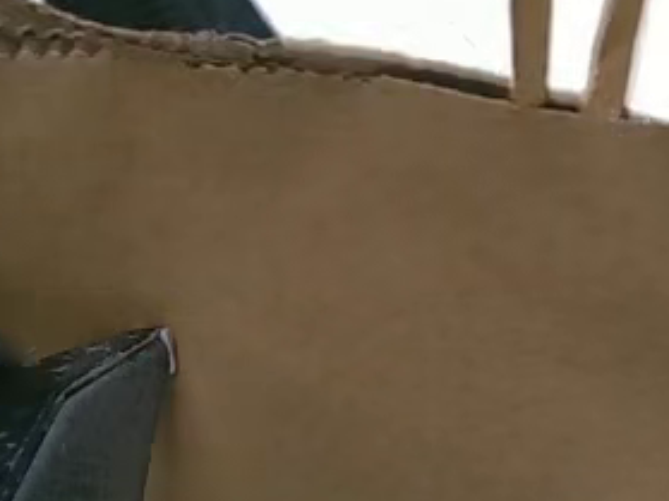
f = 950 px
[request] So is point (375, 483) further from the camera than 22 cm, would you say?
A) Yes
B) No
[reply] B)
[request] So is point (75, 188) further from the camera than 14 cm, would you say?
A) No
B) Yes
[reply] A)
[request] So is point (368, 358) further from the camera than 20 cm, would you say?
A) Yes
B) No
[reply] B)
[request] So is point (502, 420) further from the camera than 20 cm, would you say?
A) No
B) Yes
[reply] A)
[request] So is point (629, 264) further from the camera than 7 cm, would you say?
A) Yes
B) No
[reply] A)
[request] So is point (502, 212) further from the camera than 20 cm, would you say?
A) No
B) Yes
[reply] A)
